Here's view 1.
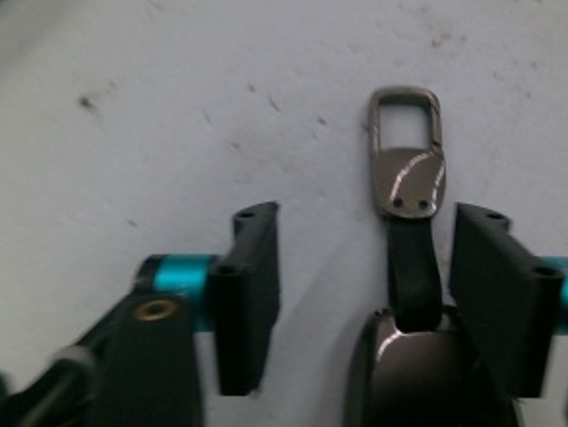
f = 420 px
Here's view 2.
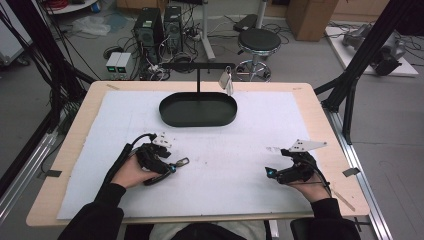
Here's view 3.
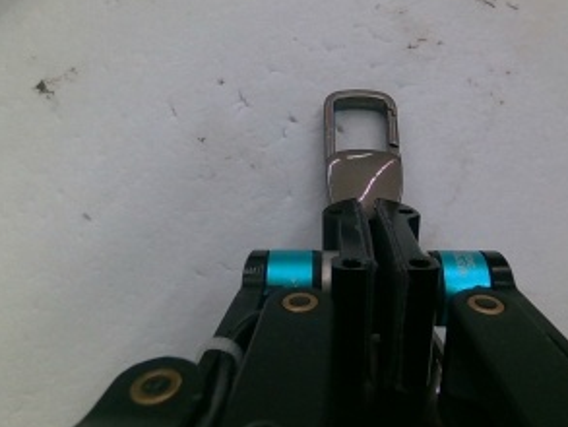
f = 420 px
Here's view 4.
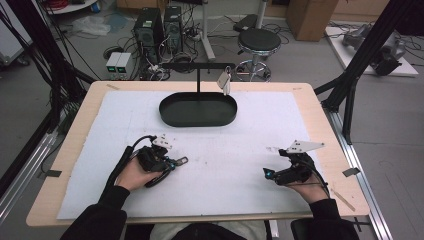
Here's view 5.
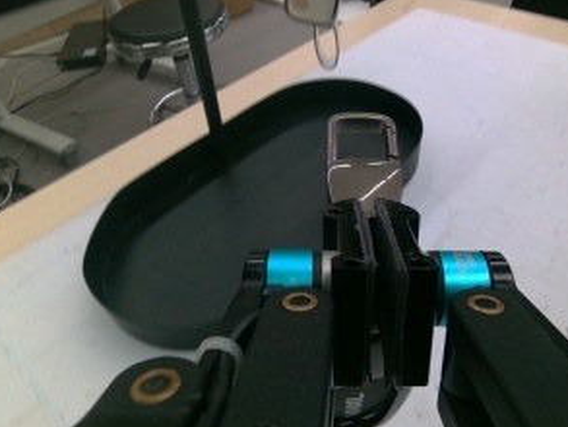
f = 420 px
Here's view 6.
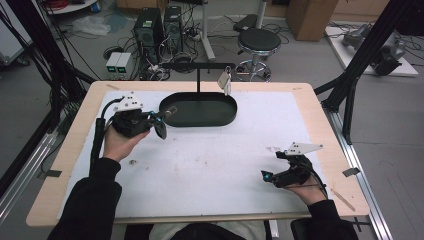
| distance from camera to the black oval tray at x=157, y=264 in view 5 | 30.9 cm. |
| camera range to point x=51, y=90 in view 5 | 186.4 cm. |
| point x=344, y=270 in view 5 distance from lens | 7.7 cm. |
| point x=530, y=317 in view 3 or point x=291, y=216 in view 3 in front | Point x=530, y=317 in view 3. |
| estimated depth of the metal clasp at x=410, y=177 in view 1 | 11.5 cm. |
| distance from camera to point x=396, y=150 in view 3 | 12.1 cm. |
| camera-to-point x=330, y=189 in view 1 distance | 12.6 cm. |
